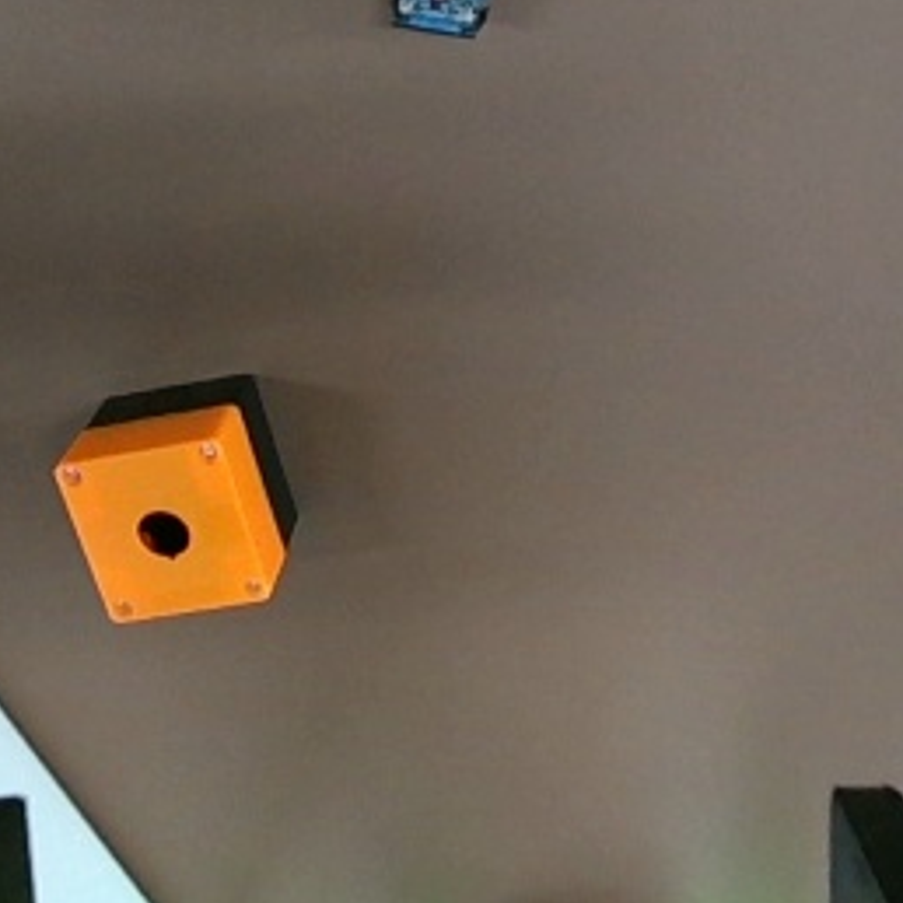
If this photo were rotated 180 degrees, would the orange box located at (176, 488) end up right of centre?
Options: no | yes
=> yes
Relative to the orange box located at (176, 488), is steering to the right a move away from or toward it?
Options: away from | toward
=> away from
